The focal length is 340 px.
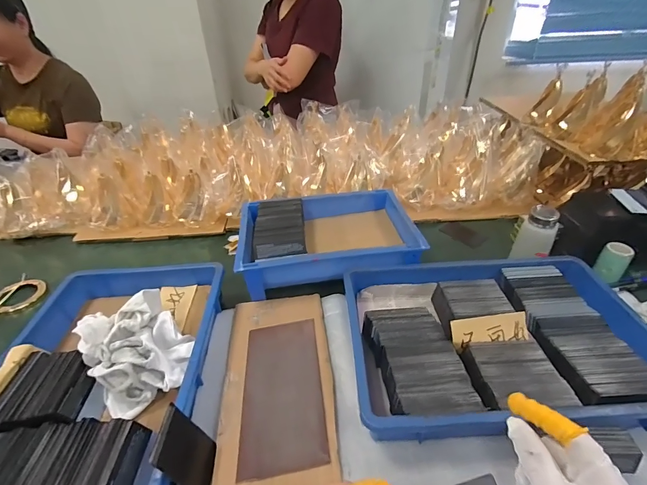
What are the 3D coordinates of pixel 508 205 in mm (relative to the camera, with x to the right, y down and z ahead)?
(410, -83, 747)

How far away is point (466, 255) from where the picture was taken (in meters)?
0.654

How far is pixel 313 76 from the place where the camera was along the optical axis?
1071mm

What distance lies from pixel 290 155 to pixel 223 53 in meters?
1.184

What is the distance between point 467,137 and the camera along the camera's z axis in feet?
2.617

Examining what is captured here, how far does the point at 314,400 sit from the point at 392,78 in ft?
4.256

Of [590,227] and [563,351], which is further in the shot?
[590,227]

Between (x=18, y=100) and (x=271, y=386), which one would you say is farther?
(x=18, y=100)

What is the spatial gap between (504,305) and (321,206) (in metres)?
0.375

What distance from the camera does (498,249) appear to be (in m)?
0.642

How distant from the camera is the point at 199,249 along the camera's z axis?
688 millimetres

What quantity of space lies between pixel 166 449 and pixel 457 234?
610mm

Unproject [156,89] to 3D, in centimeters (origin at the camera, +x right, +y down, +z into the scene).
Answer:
(-69.9, -63.9, 140.4)

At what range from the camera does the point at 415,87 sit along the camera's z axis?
133.1 cm

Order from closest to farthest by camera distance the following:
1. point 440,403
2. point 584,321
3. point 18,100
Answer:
point 440,403, point 584,321, point 18,100

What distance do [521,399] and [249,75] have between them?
1244mm

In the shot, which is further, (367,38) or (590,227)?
(367,38)

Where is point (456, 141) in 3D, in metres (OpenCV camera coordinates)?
(0.320, -0.242, 0.809)

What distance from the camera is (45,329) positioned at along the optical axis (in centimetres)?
46.1

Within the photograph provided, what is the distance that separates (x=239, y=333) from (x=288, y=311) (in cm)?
8.0

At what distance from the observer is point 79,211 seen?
2.404 ft

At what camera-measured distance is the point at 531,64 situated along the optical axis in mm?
1629

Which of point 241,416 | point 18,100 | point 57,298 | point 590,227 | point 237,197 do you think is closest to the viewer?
point 241,416
